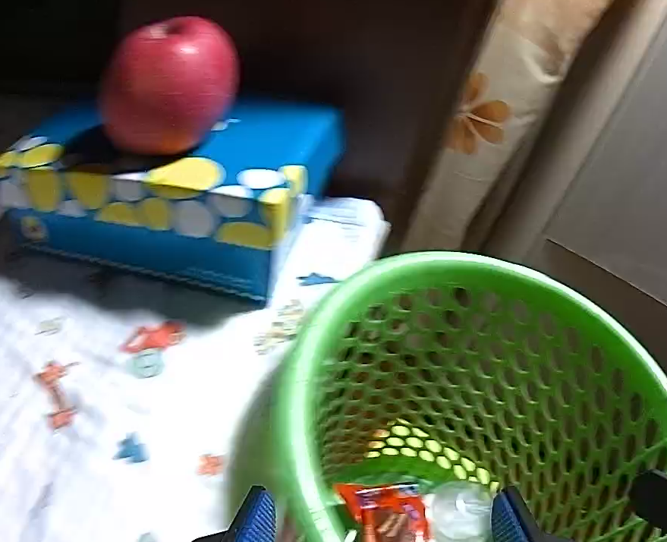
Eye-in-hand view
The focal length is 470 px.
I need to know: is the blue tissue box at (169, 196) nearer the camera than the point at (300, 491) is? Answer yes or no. no
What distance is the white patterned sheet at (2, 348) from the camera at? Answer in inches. approx. 9.8 inches
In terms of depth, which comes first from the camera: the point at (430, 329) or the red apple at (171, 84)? the red apple at (171, 84)
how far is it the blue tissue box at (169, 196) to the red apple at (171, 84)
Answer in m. approx. 0.064 metres
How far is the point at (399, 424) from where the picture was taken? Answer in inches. approx. 15.6 inches
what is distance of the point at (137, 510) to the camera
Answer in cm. approx. 19.1 centimetres
